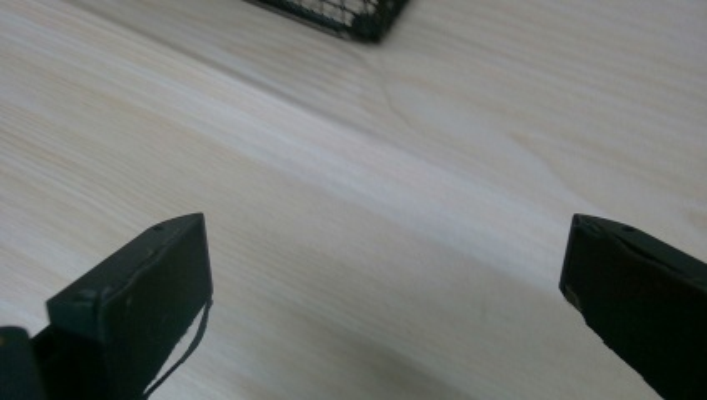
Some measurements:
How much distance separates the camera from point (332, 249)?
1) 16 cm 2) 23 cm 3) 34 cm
1) 16 cm
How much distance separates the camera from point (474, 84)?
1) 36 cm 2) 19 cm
2) 19 cm
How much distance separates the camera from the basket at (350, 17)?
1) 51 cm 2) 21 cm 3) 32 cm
2) 21 cm
